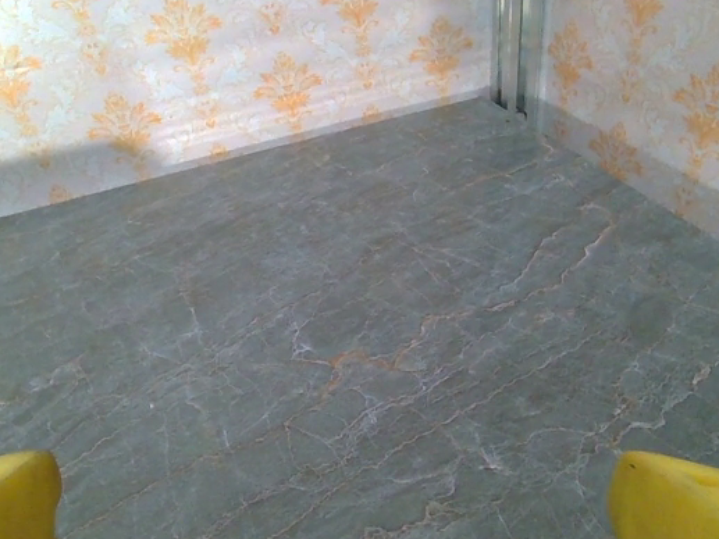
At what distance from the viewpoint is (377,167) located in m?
0.406

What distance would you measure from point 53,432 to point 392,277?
0.180m

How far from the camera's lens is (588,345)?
0.242m

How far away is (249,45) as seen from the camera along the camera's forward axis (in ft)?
1.453

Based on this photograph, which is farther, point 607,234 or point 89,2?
point 89,2

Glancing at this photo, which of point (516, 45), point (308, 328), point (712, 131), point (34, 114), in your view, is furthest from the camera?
point (516, 45)

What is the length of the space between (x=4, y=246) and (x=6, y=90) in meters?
0.125

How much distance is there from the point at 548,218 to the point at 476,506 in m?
0.189

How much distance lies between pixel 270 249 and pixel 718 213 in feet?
0.943

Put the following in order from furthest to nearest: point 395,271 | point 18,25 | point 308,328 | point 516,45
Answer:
point 516,45 > point 18,25 > point 395,271 > point 308,328

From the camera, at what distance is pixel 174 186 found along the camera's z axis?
422 millimetres

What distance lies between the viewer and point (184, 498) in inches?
7.97

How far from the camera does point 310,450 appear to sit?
8.42 inches

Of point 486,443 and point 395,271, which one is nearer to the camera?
point 486,443

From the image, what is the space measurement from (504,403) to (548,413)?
1.7 centimetres

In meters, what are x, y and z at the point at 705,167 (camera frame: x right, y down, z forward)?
(0.224, -0.066, 0.360)

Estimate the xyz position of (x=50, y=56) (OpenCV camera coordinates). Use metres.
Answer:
(-0.236, -0.163, 0.403)

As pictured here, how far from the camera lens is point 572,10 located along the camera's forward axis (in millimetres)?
437

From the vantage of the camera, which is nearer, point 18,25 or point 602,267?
point 602,267

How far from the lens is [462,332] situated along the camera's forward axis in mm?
257

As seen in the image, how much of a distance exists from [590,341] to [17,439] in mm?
259

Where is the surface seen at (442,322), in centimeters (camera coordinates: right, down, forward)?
(4.0, 2.6, 26.4)

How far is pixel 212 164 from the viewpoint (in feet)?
1.462
